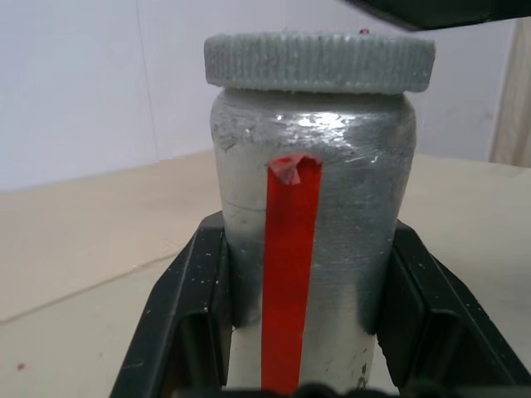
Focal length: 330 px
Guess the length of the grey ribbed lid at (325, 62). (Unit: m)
0.042 m
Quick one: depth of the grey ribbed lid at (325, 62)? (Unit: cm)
5.4 cm
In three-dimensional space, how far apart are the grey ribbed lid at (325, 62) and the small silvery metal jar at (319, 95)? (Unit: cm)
0.6 cm
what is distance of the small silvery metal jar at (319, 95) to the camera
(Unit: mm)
58 mm
